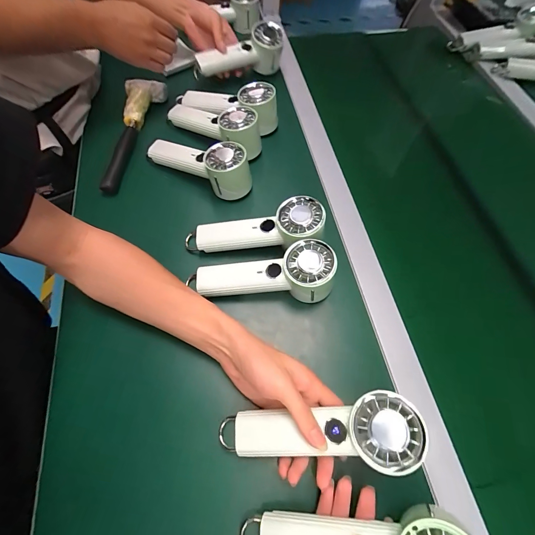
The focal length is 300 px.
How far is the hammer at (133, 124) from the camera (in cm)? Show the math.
Opposite edges: (142, 79), (113, 196)
Physical size across the view ~ 21.7 cm
Apparent size = sqrt((142 - 113)**2 + (196 - 79)**2) = 121 px
Distance = focal length * physical size / apparent size = 300 * 21.7 / 121 = 53.8 cm
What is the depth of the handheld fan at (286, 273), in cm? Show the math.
Opposite edges: (188, 278), (332, 287)
Physical size across the view ~ 18.8 cm
Apparent size = sqrt((332 - 188)**2 + (287 - 278)**2) = 144 px
Distance = focal length * physical size / apparent size = 300 * 18.8 / 144 = 39.2 cm
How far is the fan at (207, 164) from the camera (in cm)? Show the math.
Opposite edges: (147, 157), (248, 161)
Physical size across the view ~ 15.9 cm
Apparent size = sqrt((248 - 147)**2 + (161 - 157)**2) = 101 px
Distance = focal length * physical size / apparent size = 300 * 15.9 / 101 = 47.2 cm
